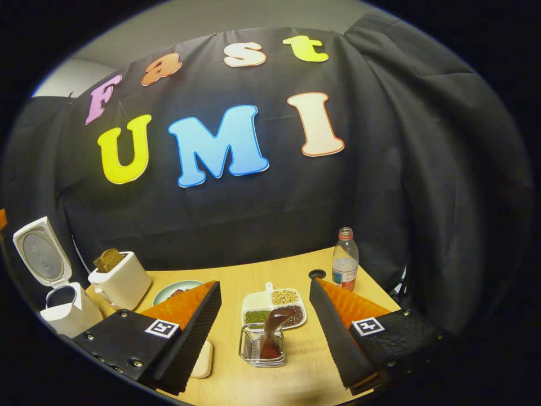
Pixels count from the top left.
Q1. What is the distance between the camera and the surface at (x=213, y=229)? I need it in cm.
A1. 65.0 centimeters

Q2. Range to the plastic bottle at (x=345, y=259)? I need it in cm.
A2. 32.4 centimeters

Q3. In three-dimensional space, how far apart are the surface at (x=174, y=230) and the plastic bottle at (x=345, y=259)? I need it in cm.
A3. 62.0 centimeters

